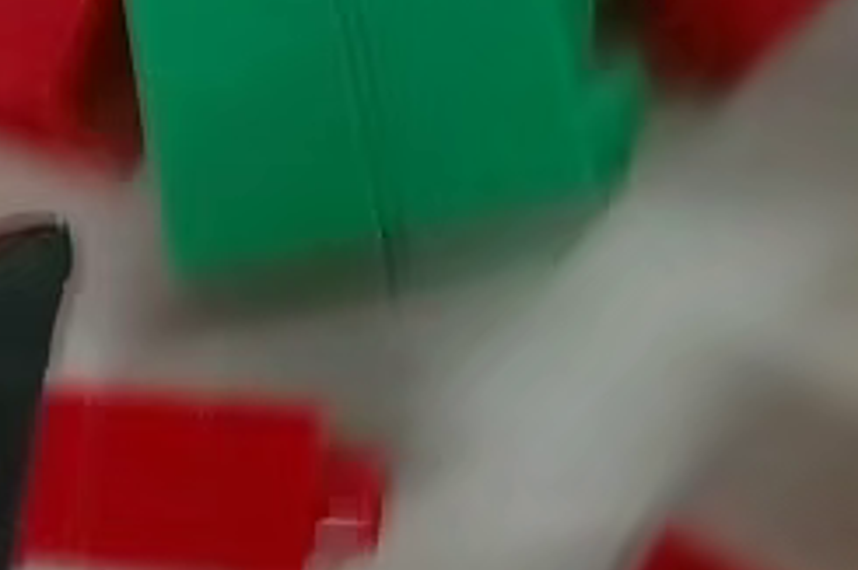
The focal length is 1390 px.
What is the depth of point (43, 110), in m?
0.12
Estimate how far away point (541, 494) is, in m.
0.13
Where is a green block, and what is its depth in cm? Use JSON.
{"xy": [257, 138], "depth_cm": 12.0}
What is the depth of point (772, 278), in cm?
13.9
